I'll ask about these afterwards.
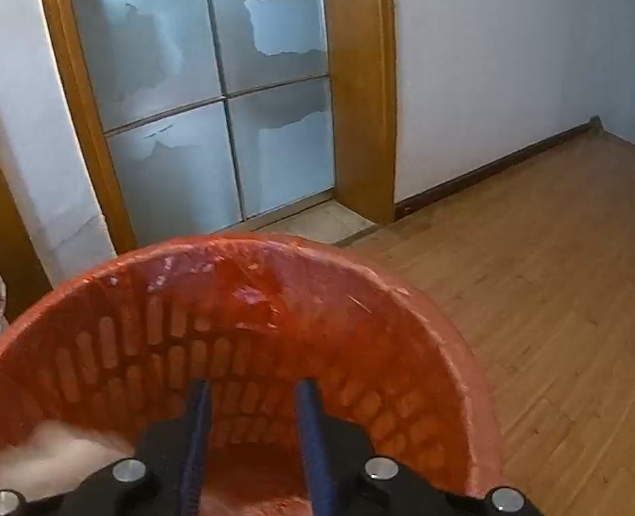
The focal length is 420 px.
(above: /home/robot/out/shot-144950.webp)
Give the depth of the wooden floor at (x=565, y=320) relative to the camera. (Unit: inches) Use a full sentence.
The distance from the camera to the wooden floor at (x=565, y=320) is 48.9 inches.
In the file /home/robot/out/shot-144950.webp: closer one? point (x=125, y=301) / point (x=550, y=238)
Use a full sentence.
Between point (x=125, y=301) and point (x=550, y=238), the one more in the foreground is point (x=125, y=301).
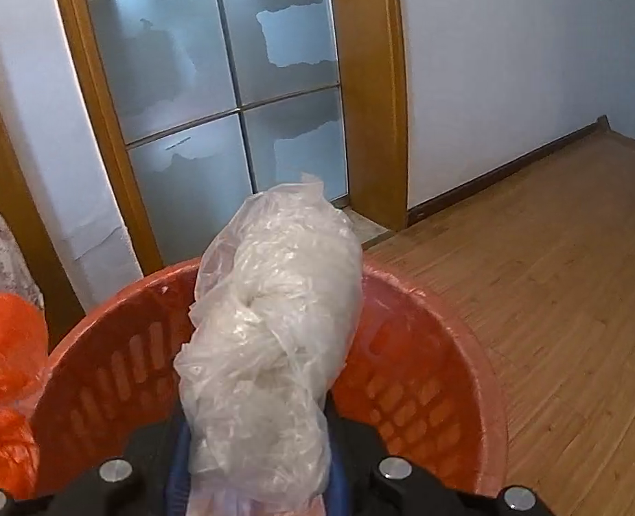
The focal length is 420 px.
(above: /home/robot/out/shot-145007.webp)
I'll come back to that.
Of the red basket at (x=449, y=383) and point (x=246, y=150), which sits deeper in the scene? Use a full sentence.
Of the red basket at (x=449, y=383) and point (x=246, y=150), the one farther from the camera is point (x=246, y=150).
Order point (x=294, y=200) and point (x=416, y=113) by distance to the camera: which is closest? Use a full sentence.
Of the two, point (x=294, y=200) and point (x=416, y=113), the one nearest the camera is point (x=294, y=200).
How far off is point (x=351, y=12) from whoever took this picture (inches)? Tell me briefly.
The camera's distance to point (x=351, y=12) comes out to 53.4 inches.
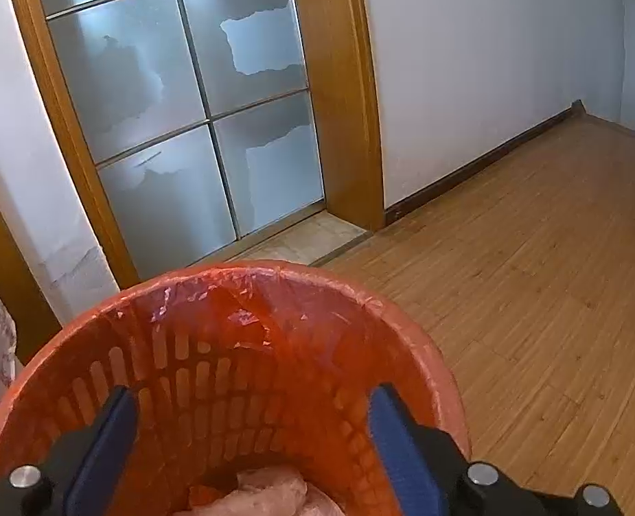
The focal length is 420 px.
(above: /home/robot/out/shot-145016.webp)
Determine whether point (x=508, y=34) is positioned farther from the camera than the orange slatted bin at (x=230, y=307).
Yes
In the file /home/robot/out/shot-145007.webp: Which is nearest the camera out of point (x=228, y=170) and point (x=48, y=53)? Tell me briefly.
Depth-wise, of point (x=228, y=170) and point (x=48, y=53), the nearer is point (x=48, y=53).
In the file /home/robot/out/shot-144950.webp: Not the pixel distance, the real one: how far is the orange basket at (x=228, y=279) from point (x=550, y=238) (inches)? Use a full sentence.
The distance separating the orange basket at (x=228, y=279) and point (x=550, y=238) is roughly 68.8 inches.
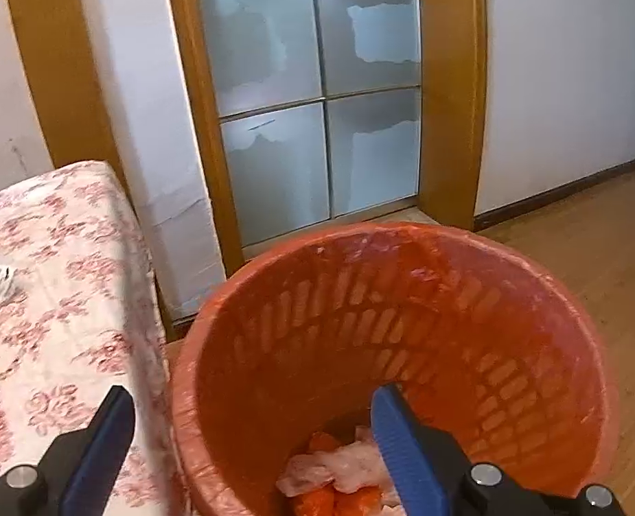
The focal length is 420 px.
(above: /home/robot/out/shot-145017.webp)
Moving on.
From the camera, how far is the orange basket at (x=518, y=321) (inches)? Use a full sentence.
The camera is separated from the orange basket at (x=518, y=321) by 12.3 inches.
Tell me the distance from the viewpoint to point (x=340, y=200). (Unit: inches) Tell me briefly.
Point (x=340, y=200) lies at roughly 67.7 inches from the camera.
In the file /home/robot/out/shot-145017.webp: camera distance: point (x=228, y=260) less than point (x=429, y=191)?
Yes
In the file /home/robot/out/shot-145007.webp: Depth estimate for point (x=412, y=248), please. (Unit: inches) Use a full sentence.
Seen from the camera, point (x=412, y=248) lies at a depth of 64.7 inches.
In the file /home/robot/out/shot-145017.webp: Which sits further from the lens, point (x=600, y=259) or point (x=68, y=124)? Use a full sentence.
As for point (x=68, y=124) and point (x=600, y=259), the farther away is point (x=600, y=259).
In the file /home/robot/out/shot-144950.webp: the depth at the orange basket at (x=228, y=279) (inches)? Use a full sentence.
The camera sees the orange basket at (x=228, y=279) at a depth of 10.9 inches.
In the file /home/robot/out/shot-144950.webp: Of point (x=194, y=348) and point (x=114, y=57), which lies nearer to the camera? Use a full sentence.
Between point (x=194, y=348) and point (x=114, y=57), the one closer to the camera is point (x=194, y=348).
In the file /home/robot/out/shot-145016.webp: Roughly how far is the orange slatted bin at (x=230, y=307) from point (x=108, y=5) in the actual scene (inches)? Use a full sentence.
As the crow flies, the orange slatted bin at (x=230, y=307) to point (x=108, y=5) is 47.3 inches.
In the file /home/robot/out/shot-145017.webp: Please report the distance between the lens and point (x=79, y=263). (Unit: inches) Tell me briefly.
Point (x=79, y=263) appears at a camera distance of 12.5 inches.
